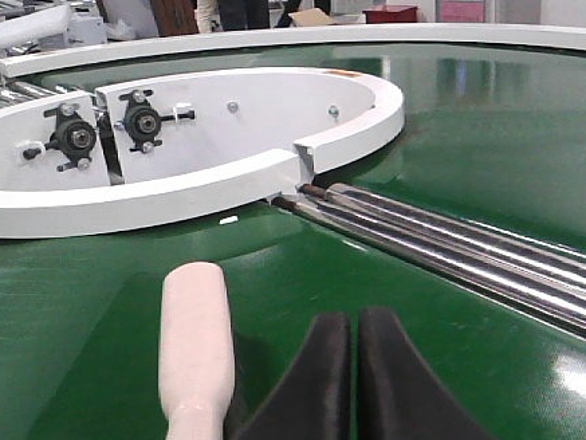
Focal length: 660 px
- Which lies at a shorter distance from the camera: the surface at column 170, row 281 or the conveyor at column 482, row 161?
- the surface at column 170, row 281
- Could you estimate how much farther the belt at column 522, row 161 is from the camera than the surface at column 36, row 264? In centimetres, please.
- about 12 cm
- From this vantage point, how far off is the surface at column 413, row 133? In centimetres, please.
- about 87 cm
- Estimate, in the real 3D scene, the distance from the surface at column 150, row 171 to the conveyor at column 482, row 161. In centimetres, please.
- about 64 cm
